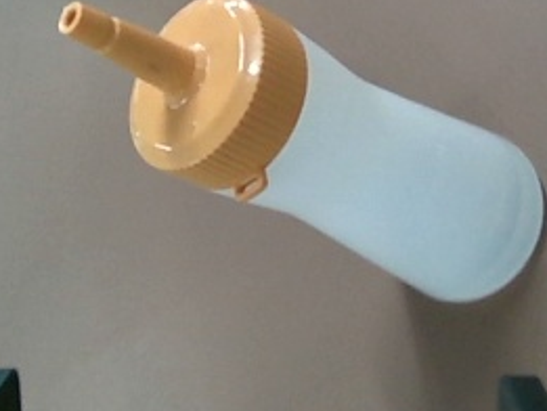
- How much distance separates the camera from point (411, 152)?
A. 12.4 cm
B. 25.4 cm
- B
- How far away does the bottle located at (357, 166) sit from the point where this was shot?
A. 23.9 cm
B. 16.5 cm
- A
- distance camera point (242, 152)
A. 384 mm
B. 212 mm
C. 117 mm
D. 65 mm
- B
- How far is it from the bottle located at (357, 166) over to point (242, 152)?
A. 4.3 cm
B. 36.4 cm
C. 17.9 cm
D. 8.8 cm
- A
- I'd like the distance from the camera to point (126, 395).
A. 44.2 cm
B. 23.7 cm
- A
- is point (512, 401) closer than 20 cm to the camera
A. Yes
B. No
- A
